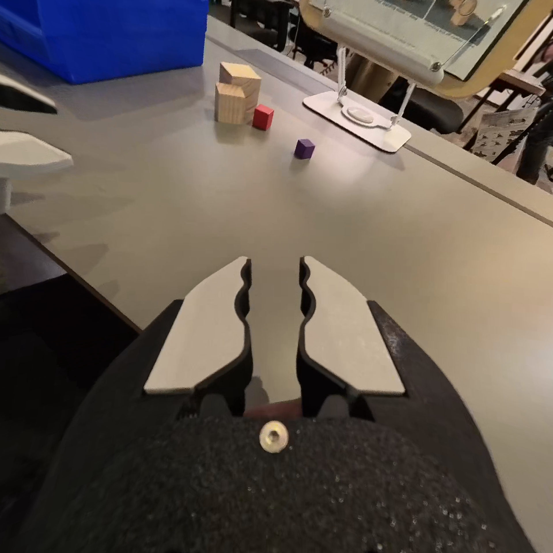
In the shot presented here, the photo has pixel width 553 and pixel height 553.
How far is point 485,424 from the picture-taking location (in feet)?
0.625

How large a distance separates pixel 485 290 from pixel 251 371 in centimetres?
34.1

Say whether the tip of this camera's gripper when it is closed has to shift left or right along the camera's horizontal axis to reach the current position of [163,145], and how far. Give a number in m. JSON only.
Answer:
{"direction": "left", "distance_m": 0.145}

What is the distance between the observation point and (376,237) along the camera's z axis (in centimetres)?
29.8

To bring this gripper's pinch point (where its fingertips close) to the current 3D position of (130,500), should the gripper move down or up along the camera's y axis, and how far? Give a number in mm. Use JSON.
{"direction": "down", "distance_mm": 49}

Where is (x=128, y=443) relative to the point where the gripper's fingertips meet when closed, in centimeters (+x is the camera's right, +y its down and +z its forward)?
(-3.2, 4.7, -9.2)

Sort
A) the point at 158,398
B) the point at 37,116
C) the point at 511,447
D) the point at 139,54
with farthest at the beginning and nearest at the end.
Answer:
1. the point at 139,54
2. the point at 37,116
3. the point at 511,447
4. the point at 158,398

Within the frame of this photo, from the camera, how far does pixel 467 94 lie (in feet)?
1.117

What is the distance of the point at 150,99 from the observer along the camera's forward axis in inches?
14.02

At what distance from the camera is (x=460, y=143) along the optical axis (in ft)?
9.310

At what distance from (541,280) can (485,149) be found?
7.191 ft

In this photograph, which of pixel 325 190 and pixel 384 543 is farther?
pixel 325 190

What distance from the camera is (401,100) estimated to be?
1369 mm

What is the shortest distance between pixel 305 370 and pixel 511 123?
2.591 metres

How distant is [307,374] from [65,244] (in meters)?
0.229

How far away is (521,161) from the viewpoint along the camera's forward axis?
1667mm

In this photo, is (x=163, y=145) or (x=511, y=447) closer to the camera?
(x=511, y=447)

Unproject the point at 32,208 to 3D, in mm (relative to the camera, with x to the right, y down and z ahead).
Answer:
(-215, -60, 205)

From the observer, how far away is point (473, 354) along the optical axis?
0.228 meters

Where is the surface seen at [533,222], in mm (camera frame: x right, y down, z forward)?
(478, -100, 431)

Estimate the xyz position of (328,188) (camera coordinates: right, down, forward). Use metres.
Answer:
(0.076, -0.127, 0.336)

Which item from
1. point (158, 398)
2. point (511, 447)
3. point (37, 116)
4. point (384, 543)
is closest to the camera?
point (384, 543)

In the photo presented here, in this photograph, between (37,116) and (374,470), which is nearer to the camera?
(374,470)

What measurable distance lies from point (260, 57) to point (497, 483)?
0.829 m

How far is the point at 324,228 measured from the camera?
0.930 ft

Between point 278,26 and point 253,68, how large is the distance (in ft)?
4.890

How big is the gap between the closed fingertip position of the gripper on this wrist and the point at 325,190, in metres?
0.231
